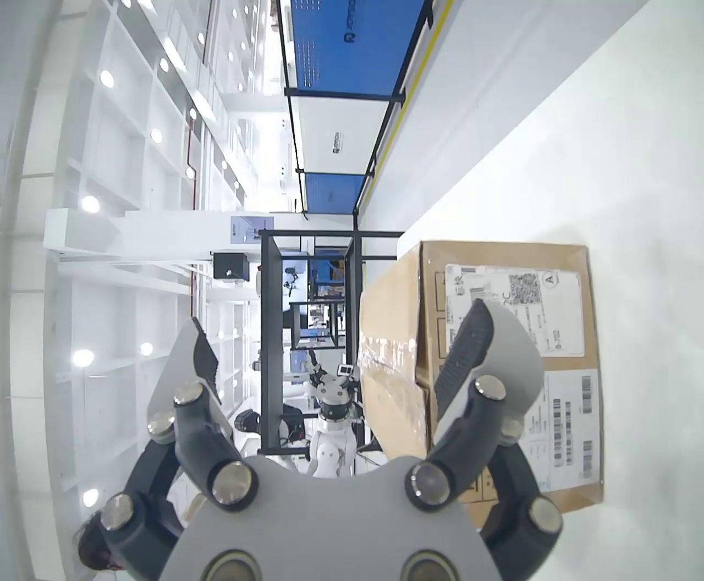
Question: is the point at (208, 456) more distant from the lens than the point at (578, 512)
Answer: No

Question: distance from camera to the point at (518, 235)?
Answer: ~312 millimetres

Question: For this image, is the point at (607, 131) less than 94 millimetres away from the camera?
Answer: No

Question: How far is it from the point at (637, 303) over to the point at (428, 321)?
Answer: ~163 millimetres

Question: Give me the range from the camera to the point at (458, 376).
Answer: ~83 millimetres

